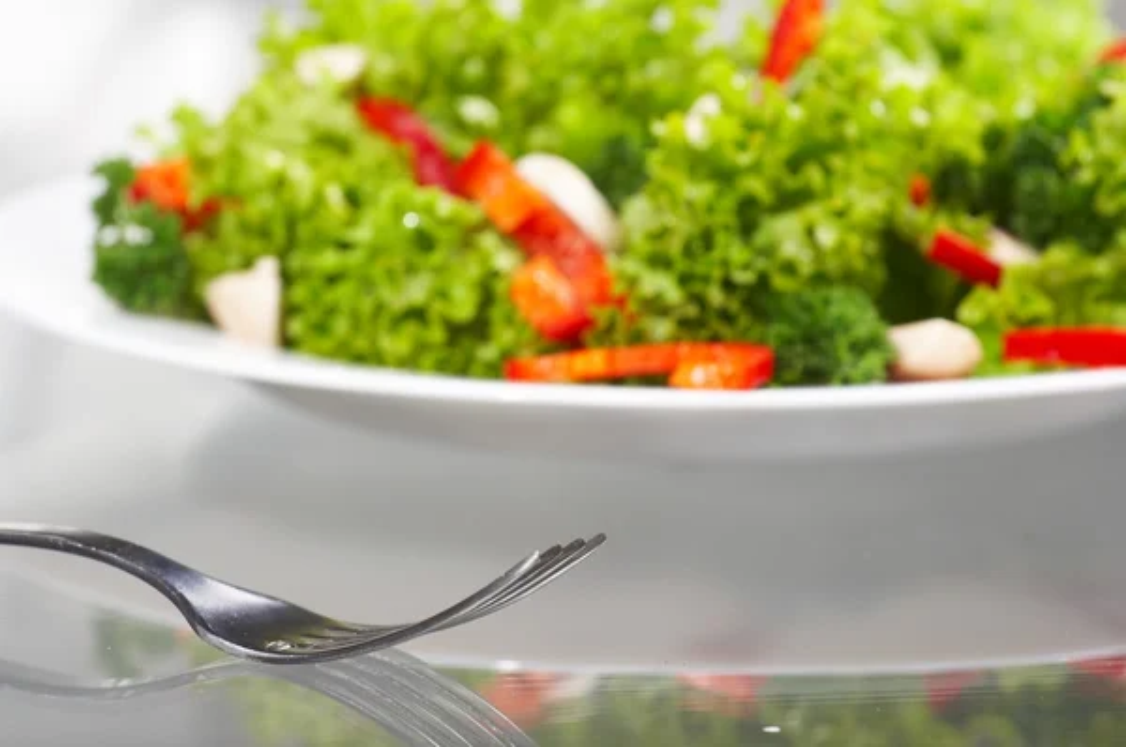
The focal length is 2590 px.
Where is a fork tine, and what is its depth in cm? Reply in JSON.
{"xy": [380, 629], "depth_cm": 40.8}
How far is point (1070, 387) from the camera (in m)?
0.46
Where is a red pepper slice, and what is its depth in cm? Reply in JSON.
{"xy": [654, 365], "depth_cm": 51.0}
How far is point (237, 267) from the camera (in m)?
0.56
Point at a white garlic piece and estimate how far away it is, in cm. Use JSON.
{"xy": [573, 196], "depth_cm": 54.8}
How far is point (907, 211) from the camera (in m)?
0.54
